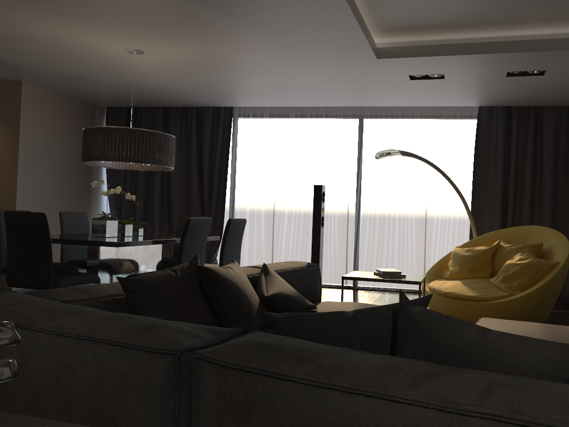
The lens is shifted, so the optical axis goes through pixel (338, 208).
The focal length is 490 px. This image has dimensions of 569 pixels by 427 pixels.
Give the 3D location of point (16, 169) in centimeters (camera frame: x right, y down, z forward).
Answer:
(-384, -47, 583)

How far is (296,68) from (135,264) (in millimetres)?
2471

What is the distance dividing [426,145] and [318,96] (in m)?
1.75

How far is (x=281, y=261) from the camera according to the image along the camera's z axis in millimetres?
7108

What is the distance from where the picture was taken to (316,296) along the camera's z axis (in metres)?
3.51

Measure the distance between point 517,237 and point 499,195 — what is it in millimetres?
1312

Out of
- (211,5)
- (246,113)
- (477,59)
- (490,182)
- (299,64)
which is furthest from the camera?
(246,113)

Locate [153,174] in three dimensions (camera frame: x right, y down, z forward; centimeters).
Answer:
(-270, -49, 715)

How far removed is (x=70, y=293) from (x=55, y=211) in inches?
210

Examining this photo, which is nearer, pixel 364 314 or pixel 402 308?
pixel 402 308

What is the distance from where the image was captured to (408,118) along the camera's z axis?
6.89 meters

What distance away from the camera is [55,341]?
4.35 ft

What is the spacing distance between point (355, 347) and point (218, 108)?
6.38 meters

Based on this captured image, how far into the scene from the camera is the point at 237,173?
285 inches

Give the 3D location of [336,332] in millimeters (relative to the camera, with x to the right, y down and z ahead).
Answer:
(-5, 336, 1328)

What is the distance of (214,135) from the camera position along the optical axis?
7190mm

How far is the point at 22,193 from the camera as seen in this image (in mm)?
5907

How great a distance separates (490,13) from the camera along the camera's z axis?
3924 millimetres

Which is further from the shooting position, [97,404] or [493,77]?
[493,77]

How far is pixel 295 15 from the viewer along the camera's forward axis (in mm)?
3652

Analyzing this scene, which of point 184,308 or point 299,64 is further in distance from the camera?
point 299,64

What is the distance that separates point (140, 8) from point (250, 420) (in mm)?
3475

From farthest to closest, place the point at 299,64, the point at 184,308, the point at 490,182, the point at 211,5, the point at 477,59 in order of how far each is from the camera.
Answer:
the point at 490,182 > the point at 299,64 > the point at 477,59 > the point at 211,5 > the point at 184,308
